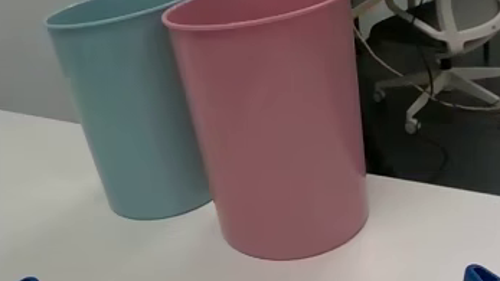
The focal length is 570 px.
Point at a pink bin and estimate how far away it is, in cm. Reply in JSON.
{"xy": [273, 92], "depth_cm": 43.7}
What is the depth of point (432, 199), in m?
0.553
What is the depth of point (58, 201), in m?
0.690
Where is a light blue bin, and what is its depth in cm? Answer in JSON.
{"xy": [121, 71], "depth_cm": 53.7}
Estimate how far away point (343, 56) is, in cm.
45.8
